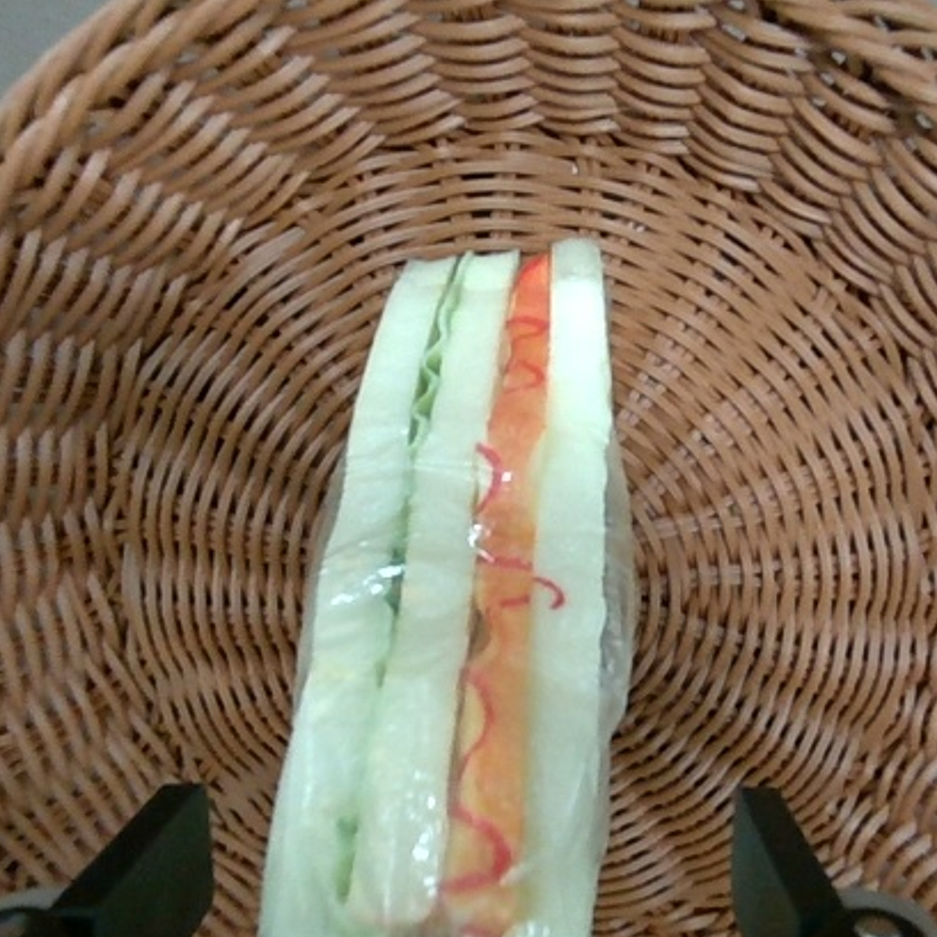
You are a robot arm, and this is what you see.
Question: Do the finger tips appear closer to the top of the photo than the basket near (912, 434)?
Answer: No.

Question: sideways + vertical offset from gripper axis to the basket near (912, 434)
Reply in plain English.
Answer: That's 10.4 cm to the right and 6.2 cm up.

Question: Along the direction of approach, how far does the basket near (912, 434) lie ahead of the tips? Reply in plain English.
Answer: Roughly 6.8 cm.

